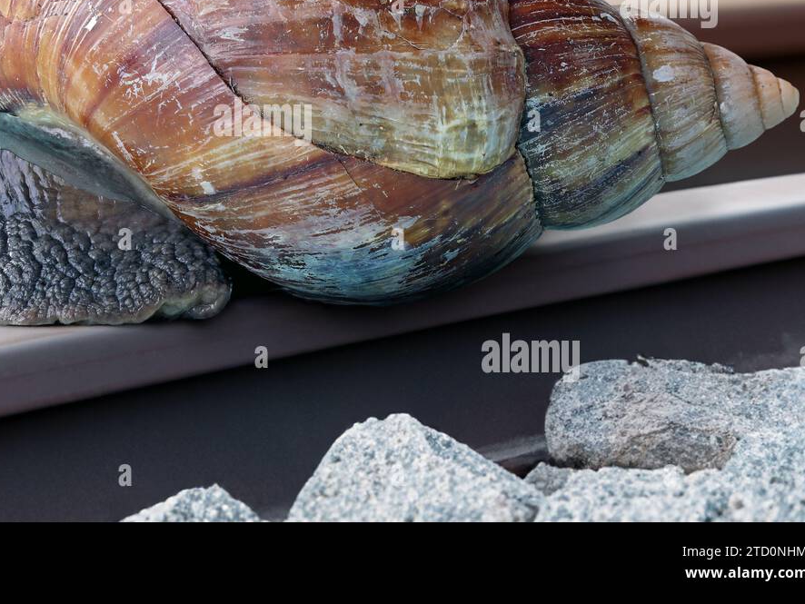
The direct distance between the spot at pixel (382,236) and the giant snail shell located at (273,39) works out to 3 centimeters.
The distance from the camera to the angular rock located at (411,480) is 21 centimeters.
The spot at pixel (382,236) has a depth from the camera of 23 centimeters.
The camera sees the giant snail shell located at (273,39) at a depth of 22 centimeters.
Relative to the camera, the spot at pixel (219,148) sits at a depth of 22 centimeters.
